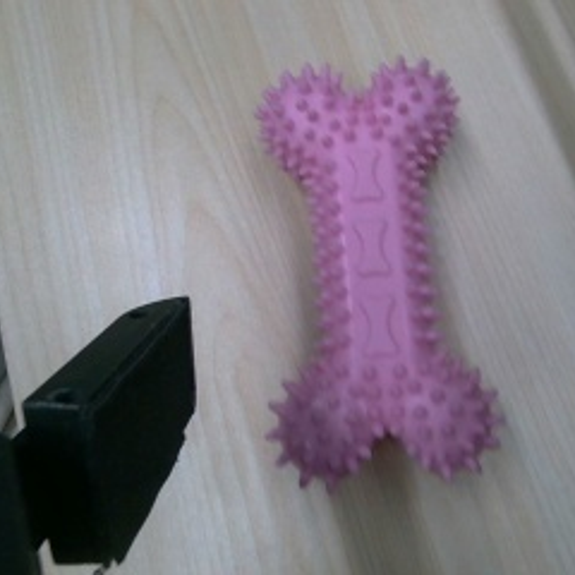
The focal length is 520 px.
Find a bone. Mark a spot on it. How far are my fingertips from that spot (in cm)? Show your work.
Where the fingertips would meet: pixel (380, 317), depth ≈ 11.2 cm
Bone: pixel (372, 257), depth ≈ 13.6 cm
Ahead = object depth - fingertip depth = 13.6 - 11.2 = 2.4 cm
Right of the fingertips ≈ 0.0 cm
Down from the fingertips ≈ -1.4 cm
Total distance = sqrt(ahead^2 + right^2 + down^2) = sqrt(2.4^2 + 0.0^2 + (-1.4)^2) = 2.8 cm
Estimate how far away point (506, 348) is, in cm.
15.6
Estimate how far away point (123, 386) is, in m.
0.071
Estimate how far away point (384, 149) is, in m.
0.146
